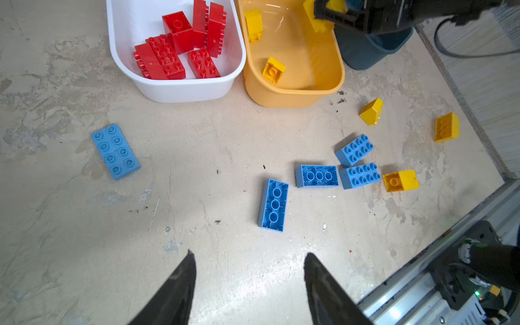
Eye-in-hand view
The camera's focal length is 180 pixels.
left/right distance from the fingertips to the white tub at (134, 16)
Measure in centimetres. Return JSON. Positive means right.
=> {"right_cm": -18.1}
Relative to the gripper, where exactly is the blue lego at (109, 139): left/right, above/below, ahead/behind in centimetres? Return JSON. Positive means right and up and forward.
=> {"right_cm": -17.8, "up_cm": 0.1, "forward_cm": 16.0}
Does the yellow tub at (306, 50) lie closer than 80 centimetres to the tips of the claw? Return JSON.
=> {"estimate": true}
What's the camera's distance to the white tub at (134, 16) in centimetres? Return JSON.
=> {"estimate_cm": 29.3}
